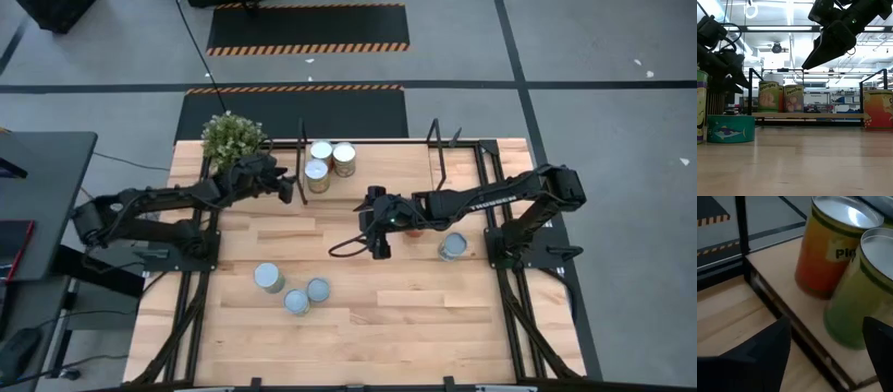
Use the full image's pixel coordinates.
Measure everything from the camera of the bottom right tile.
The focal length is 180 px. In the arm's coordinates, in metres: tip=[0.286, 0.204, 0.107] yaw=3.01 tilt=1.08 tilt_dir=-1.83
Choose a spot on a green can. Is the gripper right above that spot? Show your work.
Green can: pixel (885, 289)
Spot straight below the gripper: (799, 380)
Error right in the image ≈ 0.033 m
Error up in the image ≈ 0.022 m
Image right, in the arm's axes = (cos(yaw), sin(yaw)) = (cos(3.01), sin(3.01)) = (-0.991, 0.131)
Image up, in the arm's axes = (-sin(yaw), cos(yaw)) = (-0.131, -0.991)
Move = error right × image right + error up × image up = 0.033 × (-0.991, 0.131) + 0.022 × (-0.131, -0.991) = (-0.036, -0.017) m
New position = tip + move = (0.286, 0.204) + (-0.036, -0.017) = (0.250, 0.187) m
Distance to move = √((-0.036)² + (-0.017)²) = 0.040 m
Lined up (within 0.02 m)? 0.040 ≥ 0.02, so no
